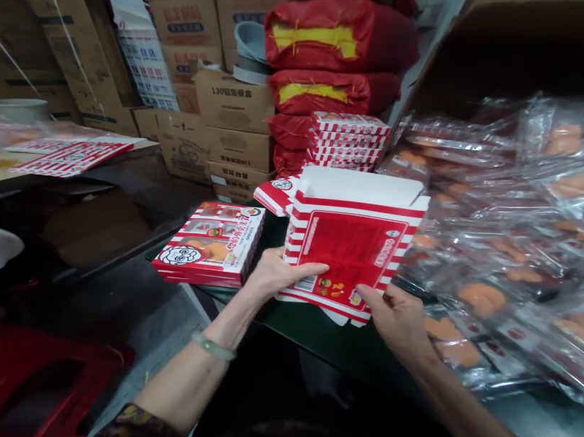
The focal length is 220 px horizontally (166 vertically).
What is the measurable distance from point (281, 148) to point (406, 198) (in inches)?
49.64

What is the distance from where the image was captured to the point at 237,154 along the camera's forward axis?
1513mm

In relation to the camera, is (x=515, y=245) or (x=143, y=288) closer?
(x=515, y=245)

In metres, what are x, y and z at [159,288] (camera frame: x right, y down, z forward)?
(-0.717, 0.505, 1.157)

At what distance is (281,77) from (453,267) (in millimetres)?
1186

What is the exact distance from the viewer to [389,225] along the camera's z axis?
0.787 ft

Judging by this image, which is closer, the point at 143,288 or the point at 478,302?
the point at 478,302

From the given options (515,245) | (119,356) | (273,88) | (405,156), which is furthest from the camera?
(273,88)

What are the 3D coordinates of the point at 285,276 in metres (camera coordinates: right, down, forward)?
(-0.009, 0.095, 0.269)

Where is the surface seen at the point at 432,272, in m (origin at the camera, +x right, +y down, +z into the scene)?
(0.264, 0.135, 0.417)

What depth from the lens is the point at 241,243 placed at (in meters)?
0.362

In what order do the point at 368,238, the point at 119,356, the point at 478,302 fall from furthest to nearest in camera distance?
the point at 119,356
the point at 478,302
the point at 368,238

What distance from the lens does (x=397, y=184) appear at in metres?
0.235

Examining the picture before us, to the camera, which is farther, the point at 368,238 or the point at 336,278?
the point at 336,278

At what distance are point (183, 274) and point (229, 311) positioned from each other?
12.0 cm

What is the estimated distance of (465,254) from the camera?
42.7 centimetres

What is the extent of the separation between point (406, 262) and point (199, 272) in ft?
1.249

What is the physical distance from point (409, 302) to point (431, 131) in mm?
577

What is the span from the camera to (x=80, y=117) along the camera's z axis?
193.0cm

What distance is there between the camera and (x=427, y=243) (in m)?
0.491

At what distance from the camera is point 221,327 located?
0.247 metres

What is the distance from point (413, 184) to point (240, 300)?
26.2 cm

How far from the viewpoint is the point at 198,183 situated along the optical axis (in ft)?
6.195
